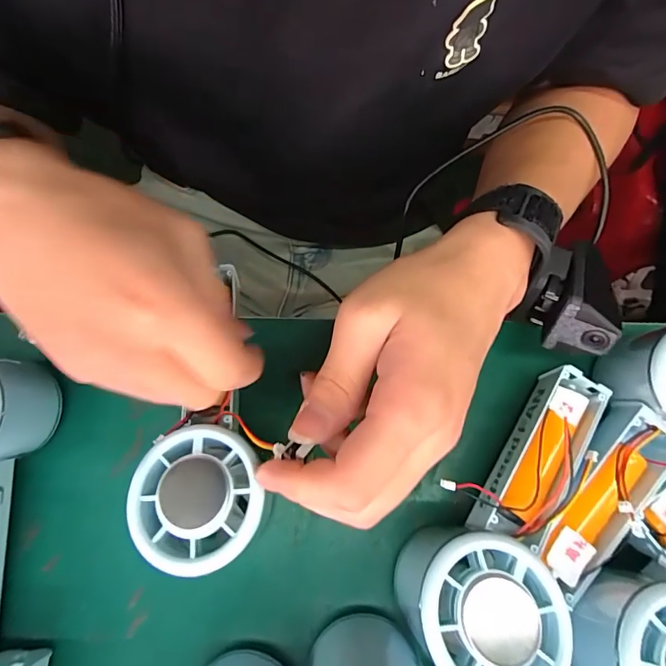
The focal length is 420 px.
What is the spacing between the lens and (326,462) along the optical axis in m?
0.158

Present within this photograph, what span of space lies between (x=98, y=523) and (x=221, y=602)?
0.255 ft

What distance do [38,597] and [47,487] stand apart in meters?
0.053

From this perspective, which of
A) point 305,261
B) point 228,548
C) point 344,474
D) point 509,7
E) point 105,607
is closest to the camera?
point 344,474

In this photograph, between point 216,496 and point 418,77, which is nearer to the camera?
point 216,496

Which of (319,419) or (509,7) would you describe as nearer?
(319,419)

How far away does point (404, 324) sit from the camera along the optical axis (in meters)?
0.167

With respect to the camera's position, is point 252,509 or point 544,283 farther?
point 544,283

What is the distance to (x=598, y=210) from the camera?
0.871 feet

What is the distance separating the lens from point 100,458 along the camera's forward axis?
0.768 feet

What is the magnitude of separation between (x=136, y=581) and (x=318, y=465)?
5.44 inches

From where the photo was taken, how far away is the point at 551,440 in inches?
8.63

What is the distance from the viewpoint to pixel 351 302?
177 mm

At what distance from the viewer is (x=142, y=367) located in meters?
0.154

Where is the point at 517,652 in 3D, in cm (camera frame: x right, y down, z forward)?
(6.7, 11.8, 17.2)

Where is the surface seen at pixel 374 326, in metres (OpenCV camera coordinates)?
(0.016, -0.003, 0.171)

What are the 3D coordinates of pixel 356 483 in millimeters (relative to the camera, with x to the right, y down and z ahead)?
(7, 51, 151)

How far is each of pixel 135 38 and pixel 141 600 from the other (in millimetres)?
290

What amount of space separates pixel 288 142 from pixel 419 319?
6.80 inches

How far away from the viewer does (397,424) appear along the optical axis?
15.2cm

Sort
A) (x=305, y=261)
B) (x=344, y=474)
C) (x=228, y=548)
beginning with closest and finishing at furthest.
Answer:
(x=344, y=474) → (x=228, y=548) → (x=305, y=261)

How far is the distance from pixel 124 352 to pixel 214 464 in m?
0.065

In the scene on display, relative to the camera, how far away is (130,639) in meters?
0.215
